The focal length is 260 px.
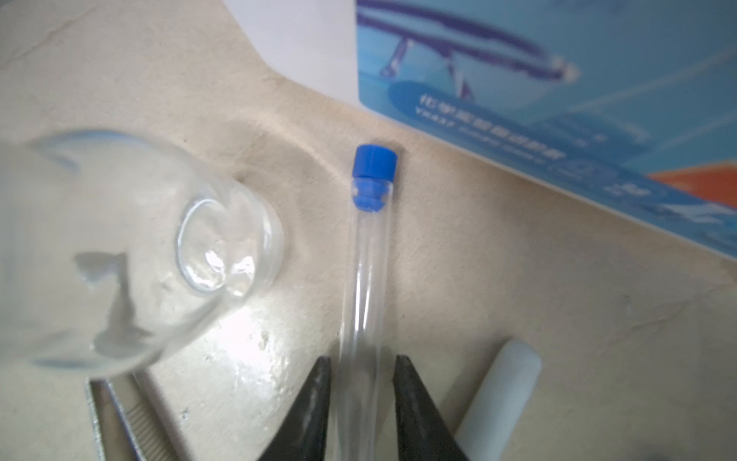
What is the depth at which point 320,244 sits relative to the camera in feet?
0.330

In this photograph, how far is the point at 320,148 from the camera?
0.332 feet

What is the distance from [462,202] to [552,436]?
0.092 m

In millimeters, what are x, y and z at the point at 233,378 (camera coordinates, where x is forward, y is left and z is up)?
(98, 49, -53)

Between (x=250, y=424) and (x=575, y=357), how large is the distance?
127mm

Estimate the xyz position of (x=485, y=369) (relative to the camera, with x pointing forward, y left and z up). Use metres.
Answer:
(0.101, -0.047, -0.052)

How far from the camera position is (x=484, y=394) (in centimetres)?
9.9

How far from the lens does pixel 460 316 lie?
101mm

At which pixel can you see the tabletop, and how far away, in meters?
(478, 279), 0.102 meters

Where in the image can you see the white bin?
[303,35]

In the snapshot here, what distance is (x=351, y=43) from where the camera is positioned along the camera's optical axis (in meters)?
0.061

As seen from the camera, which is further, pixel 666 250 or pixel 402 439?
pixel 666 250

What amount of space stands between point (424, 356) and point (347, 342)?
31 mm

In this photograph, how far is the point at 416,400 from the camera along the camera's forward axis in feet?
0.237

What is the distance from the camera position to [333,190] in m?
0.101

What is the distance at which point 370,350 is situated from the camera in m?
0.091

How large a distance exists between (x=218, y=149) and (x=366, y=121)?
5.8 cm

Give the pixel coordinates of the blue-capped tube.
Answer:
(365, 259)
